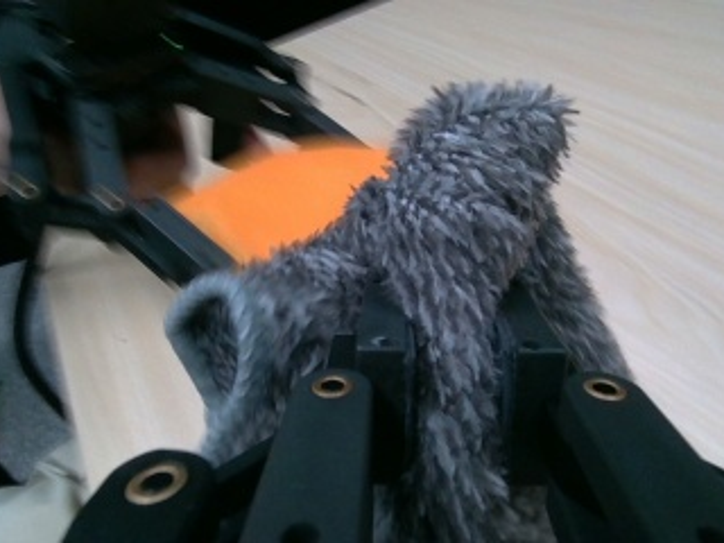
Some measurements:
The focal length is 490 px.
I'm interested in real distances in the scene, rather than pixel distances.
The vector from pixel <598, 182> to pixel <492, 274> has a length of 9.4 inches.
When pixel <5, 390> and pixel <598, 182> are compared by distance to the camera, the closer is pixel <598, 182>.
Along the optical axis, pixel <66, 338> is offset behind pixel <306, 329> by 7.5 inches.
